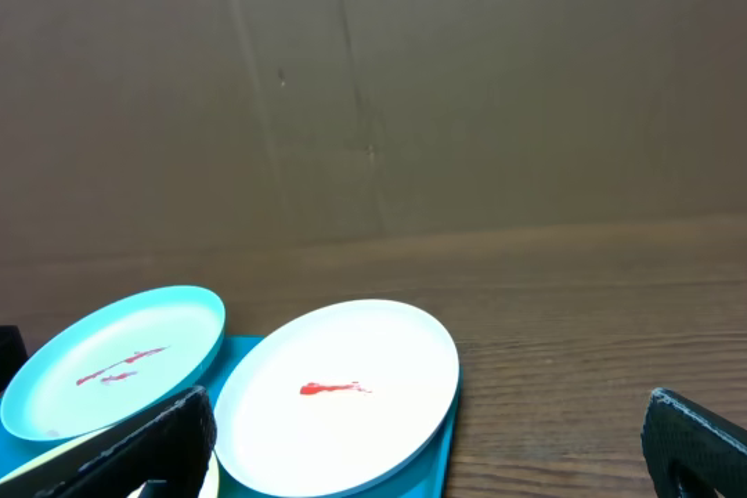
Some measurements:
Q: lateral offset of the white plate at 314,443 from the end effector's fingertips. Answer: Left by 7.7 centimetres.
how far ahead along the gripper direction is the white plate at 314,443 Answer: 15.0 centimetres.
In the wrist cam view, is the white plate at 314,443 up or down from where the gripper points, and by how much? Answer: Down by 17.8 centimetres.
